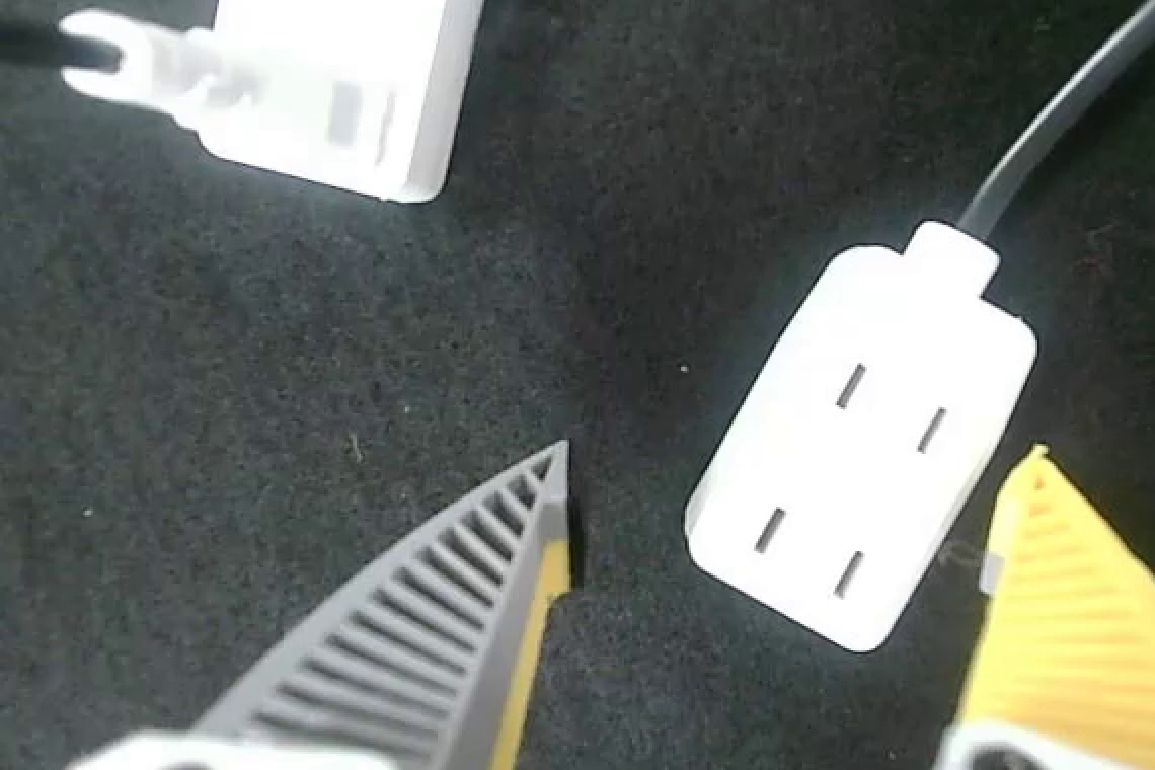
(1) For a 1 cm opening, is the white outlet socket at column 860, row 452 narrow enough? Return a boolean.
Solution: false
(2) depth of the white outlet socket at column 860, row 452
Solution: 12 cm
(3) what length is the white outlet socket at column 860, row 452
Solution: 5 cm
